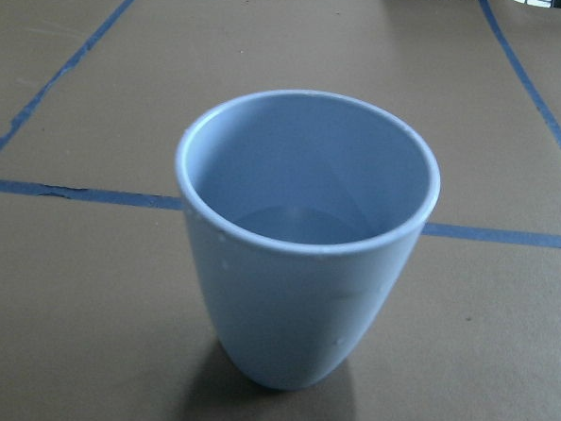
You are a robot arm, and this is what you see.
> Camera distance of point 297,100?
6.2 inches
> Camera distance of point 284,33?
17.3 inches
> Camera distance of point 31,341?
7.8 inches
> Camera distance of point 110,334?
7.9 inches
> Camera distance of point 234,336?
6.0 inches
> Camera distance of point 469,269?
9.5 inches
